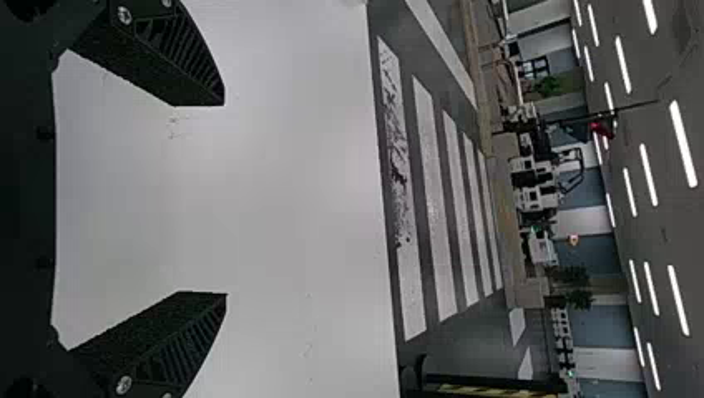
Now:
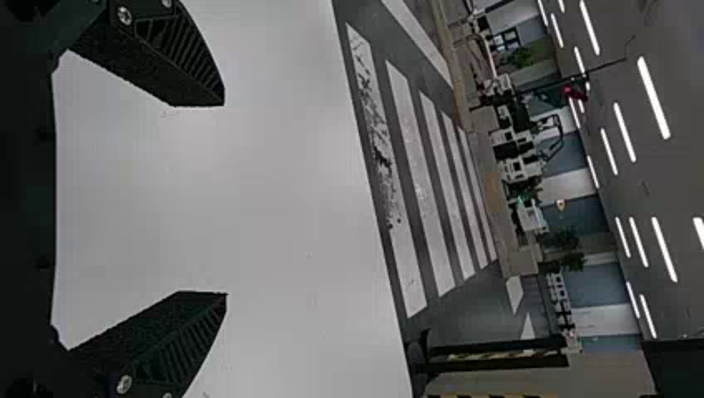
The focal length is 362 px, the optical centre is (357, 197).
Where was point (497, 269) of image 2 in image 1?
[501, 299]
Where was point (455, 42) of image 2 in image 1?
[484, 65]
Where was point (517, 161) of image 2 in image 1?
[533, 191]
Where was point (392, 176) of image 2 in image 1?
[406, 194]
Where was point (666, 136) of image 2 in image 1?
[693, 185]
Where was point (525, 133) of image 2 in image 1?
[545, 163]
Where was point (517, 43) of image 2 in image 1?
[546, 72]
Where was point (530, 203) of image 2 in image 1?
[542, 234]
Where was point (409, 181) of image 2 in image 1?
[422, 200]
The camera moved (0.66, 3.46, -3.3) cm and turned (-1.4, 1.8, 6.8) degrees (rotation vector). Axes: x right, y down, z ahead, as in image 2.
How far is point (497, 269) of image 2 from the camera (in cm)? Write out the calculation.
In image 1: (501, 299)
Lens distortion: small
Corrected for the turn = (501, 299) rotated by (1.4, -1.8, -6.8) degrees = (497, 272)
Disparity in y = 272 − 269 = 3 px, too small to triangulate
Depth by eye ≈ 577.8 cm
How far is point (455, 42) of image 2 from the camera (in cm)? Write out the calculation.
In image 1: (484, 65)
Lens distortion: small
Corrected for the turn = (484, 65) rotated by (1.4, -1.8, -6.8) degrees = (456, 43)
Disparity in x = 456 − 455 = 1 px, too small to triangulate
Depth by eye ≈ 673.8 cm
